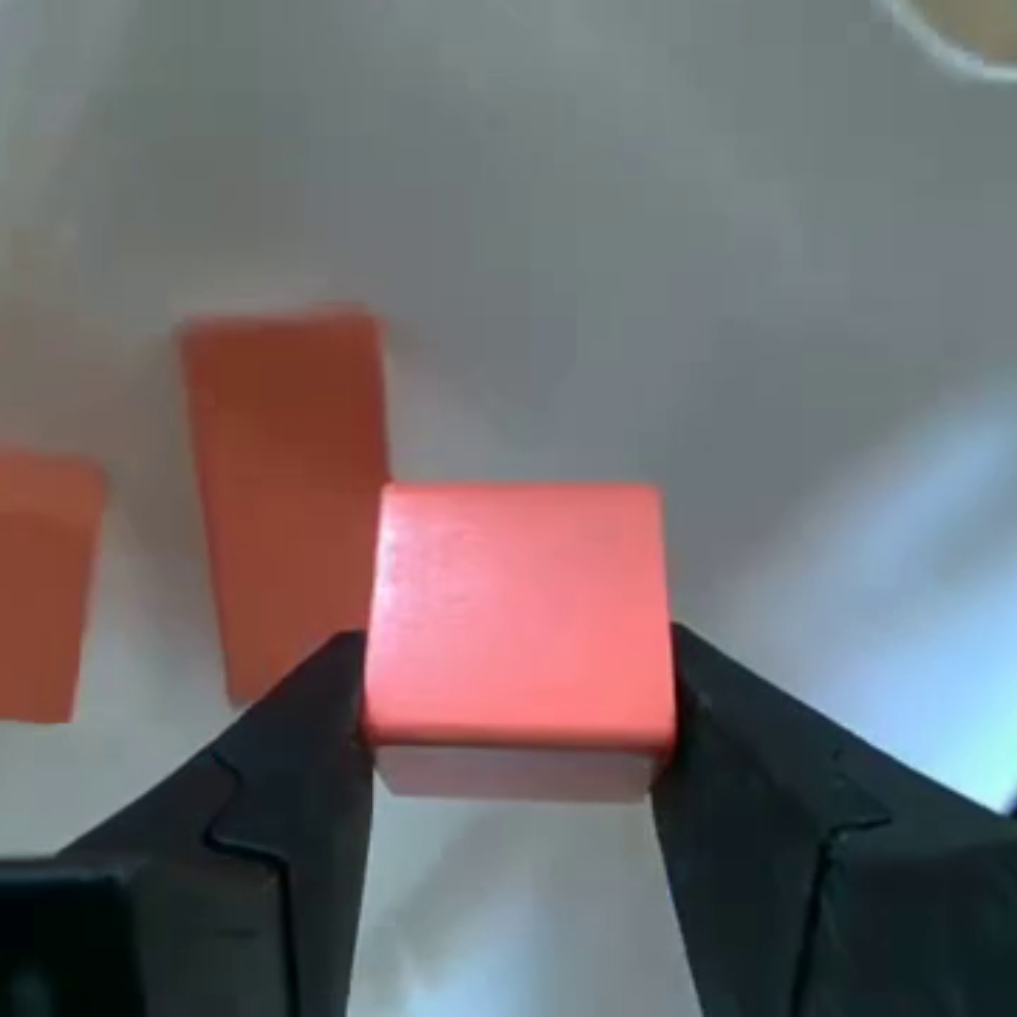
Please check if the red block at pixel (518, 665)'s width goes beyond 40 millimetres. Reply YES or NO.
NO.
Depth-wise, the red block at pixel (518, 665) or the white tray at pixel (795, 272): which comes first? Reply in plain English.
Between the white tray at pixel (795, 272) and the red block at pixel (518, 665), the nearer to the camera turns out to be the red block.
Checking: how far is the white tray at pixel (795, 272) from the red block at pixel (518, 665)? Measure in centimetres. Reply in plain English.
Measured point to point, the white tray at pixel (795, 272) and the red block at pixel (518, 665) are 12.4 centimetres apart.
